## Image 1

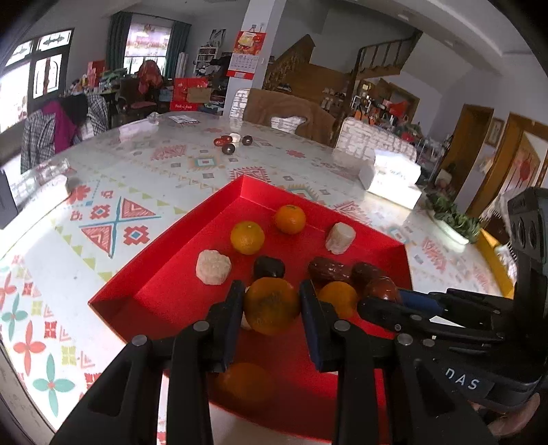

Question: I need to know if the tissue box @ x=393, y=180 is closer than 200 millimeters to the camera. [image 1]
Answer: no

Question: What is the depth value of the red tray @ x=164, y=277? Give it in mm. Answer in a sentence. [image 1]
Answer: The distance between the camera and the red tray @ x=164, y=277 comes out to 162 millimeters.

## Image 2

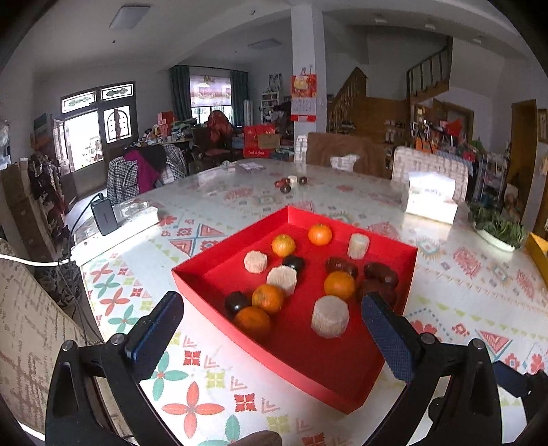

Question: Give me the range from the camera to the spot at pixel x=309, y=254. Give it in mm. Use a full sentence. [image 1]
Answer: Measured from the camera, the spot at pixel x=309, y=254 is 229 millimeters away.

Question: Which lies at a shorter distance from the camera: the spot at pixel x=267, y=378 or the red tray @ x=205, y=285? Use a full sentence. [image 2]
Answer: Between the red tray @ x=205, y=285 and the spot at pixel x=267, y=378, the nearer to the camera turns out to be the spot at pixel x=267, y=378.

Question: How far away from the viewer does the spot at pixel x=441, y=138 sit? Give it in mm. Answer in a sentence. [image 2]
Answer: The distance between the camera and the spot at pixel x=441, y=138 comes out to 2017 millimeters.

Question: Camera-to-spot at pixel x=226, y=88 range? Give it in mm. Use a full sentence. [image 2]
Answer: From where the picture was taken, the spot at pixel x=226, y=88 is about 5379 millimeters away.

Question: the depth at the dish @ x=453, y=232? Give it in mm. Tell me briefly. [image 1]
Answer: The dish @ x=453, y=232 is at a depth of 376 millimeters.

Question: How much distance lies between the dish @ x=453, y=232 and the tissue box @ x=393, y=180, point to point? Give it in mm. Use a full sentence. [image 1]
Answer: In the real scene, the dish @ x=453, y=232 and the tissue box @ x=393, y=180 are separated by 215 millimeters, point to point.

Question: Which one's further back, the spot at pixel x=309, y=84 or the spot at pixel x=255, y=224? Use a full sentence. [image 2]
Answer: Measured from the camera, the farther of the spot at pixel x=309, y=84 and the spot at pixel x=255, y=224 is the spot at pixel x=309, y=84.

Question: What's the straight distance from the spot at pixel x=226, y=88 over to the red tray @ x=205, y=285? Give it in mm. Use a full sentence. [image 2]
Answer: From the spot at pixel x=226, y=88 to the red tray @ x=205, y=285 it is 6982 millimeters.

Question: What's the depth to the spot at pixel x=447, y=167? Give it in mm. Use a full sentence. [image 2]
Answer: Measured from the camera, the spot at pixel x=447, y=167 is 690 millimeters away.

